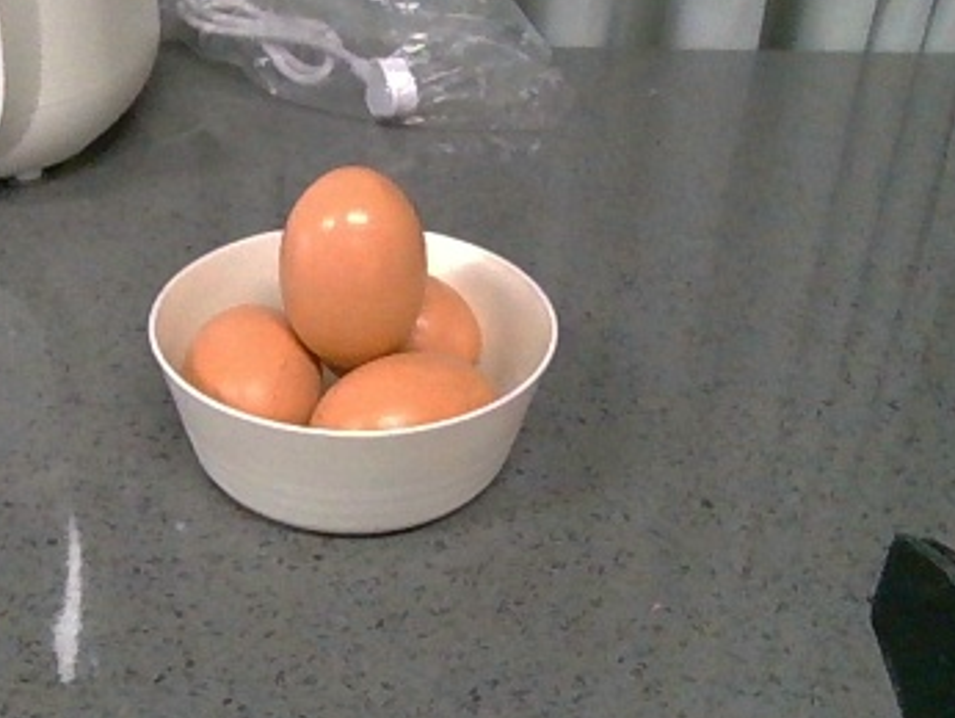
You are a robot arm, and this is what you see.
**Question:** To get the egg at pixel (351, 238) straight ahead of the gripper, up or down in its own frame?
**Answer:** Down.

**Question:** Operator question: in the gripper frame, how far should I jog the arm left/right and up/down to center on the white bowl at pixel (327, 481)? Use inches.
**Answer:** 0.3 inches left, then 4.4 inches down.

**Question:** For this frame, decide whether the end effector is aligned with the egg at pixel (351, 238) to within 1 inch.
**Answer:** No.

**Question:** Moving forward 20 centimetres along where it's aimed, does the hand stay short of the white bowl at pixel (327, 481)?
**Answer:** No.

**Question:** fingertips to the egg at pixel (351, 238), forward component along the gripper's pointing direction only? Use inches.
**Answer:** 7.8 inches.

